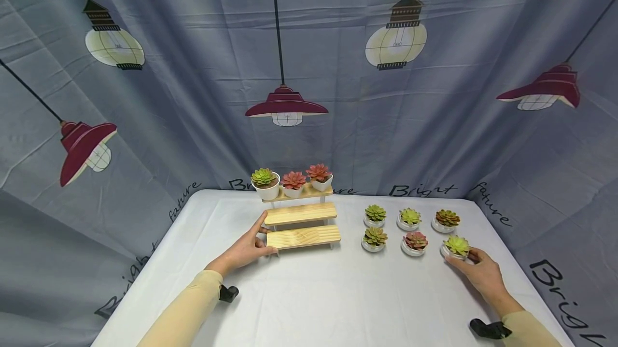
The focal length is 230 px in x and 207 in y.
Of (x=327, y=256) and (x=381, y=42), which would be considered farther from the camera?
(x=327, y=256)

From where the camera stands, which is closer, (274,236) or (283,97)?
(283,97)

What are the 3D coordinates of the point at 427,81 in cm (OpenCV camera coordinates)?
(28.2, -23.2, 51.5)

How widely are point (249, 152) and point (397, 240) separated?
51.4 centimetres

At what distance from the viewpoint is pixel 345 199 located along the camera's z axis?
799mm

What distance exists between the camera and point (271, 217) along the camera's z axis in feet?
2.029

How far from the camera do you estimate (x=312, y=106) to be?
559 mm

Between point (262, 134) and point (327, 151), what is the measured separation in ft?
0.641

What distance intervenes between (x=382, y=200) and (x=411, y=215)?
13.9cm

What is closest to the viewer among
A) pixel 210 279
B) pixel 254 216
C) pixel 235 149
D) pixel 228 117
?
pixel 210 279

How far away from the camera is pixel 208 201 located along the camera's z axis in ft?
2.622

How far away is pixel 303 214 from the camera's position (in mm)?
623

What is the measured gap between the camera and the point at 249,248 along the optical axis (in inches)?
21.66

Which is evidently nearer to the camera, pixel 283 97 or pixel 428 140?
pixel 283 97

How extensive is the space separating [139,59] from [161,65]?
4.6cm

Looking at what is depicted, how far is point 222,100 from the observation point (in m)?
0.545

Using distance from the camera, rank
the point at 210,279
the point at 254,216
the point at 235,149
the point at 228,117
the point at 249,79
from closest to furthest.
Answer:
the point at 210,279
the point at 249,79
the point at 228,117
the point at 235,149
the point at 254,216

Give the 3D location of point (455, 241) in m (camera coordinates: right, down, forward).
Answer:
(0.395, 0.194, 0.589)

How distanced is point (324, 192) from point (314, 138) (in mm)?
171

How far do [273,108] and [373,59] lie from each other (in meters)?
0.252

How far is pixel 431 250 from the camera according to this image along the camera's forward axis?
0.631 metres

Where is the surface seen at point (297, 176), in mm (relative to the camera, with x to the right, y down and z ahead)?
(-15, 7, 590)

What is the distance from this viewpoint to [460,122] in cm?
57.9
